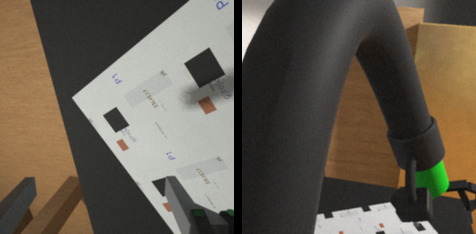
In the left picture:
Nearer to camera: the spot at (102, 68), or the spot at (105, 3)? Use a full sentence.

For the spot at (102, 68) versus the spot at (105, 3), closer to the camera is the spot at (105, 3).

From this vantage point, how far off is the spot at (38, 156)? In meters, please. Use a full sentence.

From the lens, the spot at (38, 156) is about 1.656 m away.

Depth check: which is nearer the camera, the spot at (150, 67) or the spot at (15, 42)? Use a full sentence.

Of the two, the spot at (150, 67) and the spot at (15, 42), the one nearest the camera is the spot at (150, 67).

Say the depth of the spot at (85, 69). In meters, please. Use a full sentence.

Along the camera's viewing axis, the spot at (85, 69) is 0.155 m out.

If I'm looking through this camera, how far away is the spot at (95, 37)? In meters, please. Use a full sentence.

The camera sees the spot at (95, 37) at a depth of 0.140 m.

How far off is the spot at (102, 68) from the spot at (38, 156)? In meters, please. Use a full sentence.

The spot at (38, 156) and the spot at (102, 68) sit about 1.717 m from each other.

